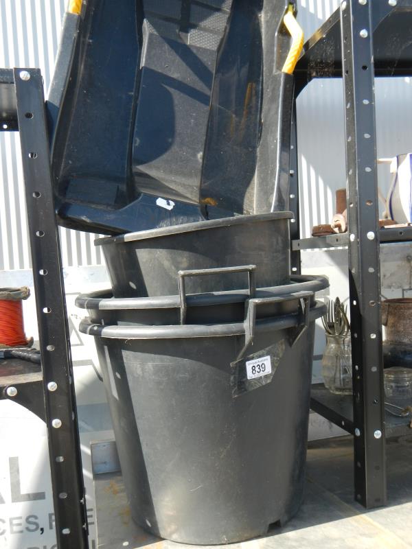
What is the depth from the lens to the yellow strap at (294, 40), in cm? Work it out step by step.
Edge pixels: (292, 5), (290, 74)
Physical size across the view ≈ 21.3 cm
Size in pixels = √((292 − 290)² + (74 − 5)²) = 69 px
Focal length ≈ 480 px
Distance = focal length × physical size ÷ size in pixels = 480 × 21.3 ÷ 69 = 148.2 cm
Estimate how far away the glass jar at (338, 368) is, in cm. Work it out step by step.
Edge pixels: (336, 335), (337, 394)
Physical size across the view ≈ 21.6 cm
Size in pixels = √((337 − 336)² + (394 − 335)²) = 59 px
Distance = focal length × physical size ÷ size in pixels = 480 × 21.6 ÷ 59 = 175.7 cm
